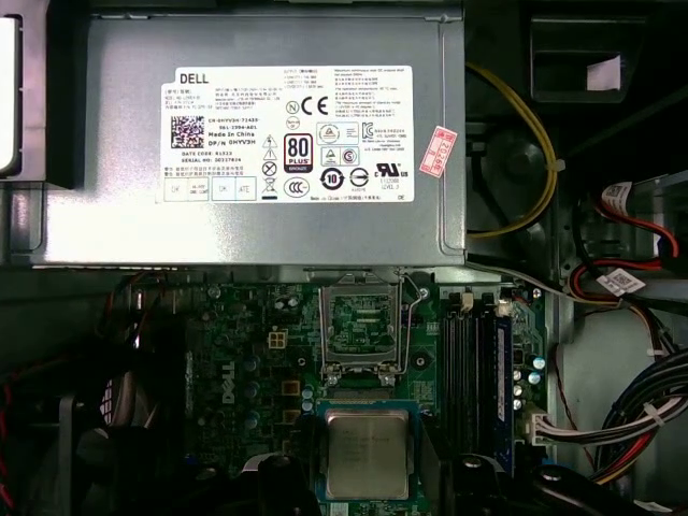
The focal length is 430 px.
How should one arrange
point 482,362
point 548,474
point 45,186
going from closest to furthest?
point 548,474
point 45,186
point 482,362

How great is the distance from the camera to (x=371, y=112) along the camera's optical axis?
5.12 inches

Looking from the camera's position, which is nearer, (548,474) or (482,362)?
(548,474)

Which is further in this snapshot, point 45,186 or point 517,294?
point 517,294

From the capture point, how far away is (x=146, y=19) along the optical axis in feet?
0.426

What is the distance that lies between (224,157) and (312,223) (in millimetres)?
34

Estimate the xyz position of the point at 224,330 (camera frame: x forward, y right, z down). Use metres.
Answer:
(0.270, -0.076, 0.043)

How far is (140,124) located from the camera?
0.425ft

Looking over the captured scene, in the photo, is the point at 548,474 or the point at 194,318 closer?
the point at 548,474

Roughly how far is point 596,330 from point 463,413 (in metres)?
0.108

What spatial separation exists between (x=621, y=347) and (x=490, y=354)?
10.2 centimetres

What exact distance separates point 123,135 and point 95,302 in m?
0.092

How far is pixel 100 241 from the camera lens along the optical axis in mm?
129

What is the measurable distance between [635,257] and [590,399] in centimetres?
9.9

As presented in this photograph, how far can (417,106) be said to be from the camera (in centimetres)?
13.0

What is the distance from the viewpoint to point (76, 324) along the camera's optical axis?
0.175m

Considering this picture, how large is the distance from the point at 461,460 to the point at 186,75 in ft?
0.450

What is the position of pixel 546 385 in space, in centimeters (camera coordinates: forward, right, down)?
(27.5, 13.2, 7.9)

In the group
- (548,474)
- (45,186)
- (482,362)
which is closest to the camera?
(548,474)

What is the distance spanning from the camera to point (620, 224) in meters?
0.277

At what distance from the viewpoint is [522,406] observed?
260 mm

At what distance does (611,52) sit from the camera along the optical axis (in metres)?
0.134

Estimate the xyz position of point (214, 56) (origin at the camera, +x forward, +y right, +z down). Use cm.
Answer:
(13.0, -4.0, -6.4)
